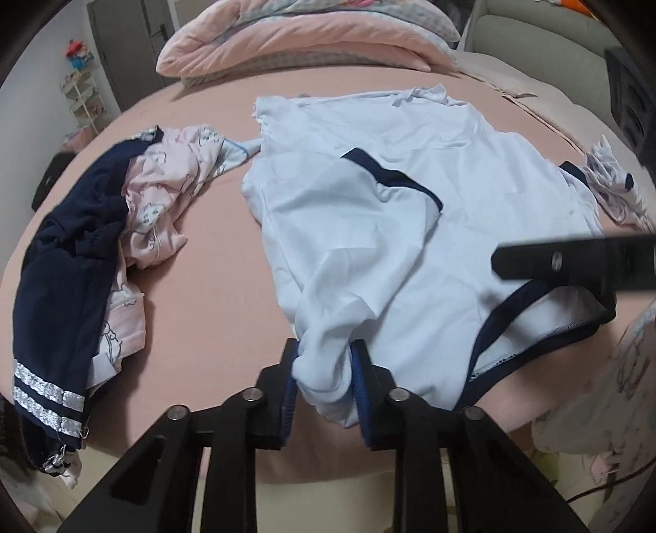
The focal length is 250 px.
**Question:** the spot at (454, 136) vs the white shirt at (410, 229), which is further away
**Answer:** The spot at (454, 136).

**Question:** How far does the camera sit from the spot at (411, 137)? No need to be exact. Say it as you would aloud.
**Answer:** Twenty-five centimetres.

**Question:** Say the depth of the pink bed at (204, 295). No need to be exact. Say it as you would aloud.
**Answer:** Sixteen centimetres.

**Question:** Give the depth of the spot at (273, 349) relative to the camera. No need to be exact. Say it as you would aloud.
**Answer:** Fourteen centimetres.

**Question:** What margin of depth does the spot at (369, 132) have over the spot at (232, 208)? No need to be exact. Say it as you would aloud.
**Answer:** Five centimetres.

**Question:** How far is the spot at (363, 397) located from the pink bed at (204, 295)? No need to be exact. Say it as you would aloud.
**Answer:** Thirteen centimetres.

